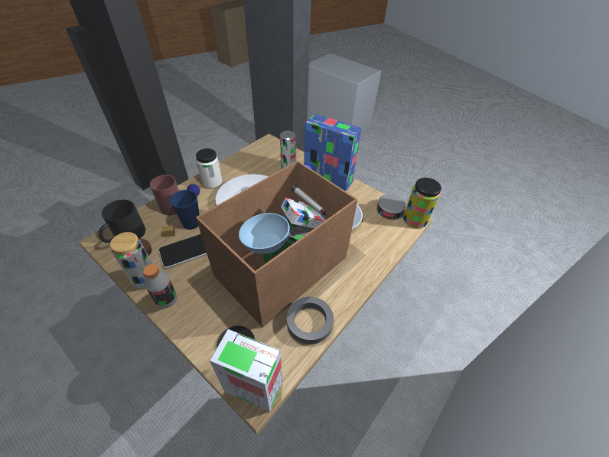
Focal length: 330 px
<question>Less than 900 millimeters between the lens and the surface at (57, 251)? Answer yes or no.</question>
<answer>No.</answer>
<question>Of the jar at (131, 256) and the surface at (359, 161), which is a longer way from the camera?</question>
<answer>It's the surface at (359, 161).</answer>
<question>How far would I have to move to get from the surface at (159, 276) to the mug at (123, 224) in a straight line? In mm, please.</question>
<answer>roughly 244 millimeters</answer>
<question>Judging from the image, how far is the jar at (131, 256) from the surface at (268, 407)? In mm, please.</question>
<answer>approx 439 millimeters</answer>
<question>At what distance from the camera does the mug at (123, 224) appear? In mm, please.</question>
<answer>It's about 886 millimeters away.</answer>
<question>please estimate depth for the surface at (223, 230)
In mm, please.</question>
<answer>Estimated at 793 millimeters.</answer>
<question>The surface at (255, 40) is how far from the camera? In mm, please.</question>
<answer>1837 millimeters, roughly.</answer>
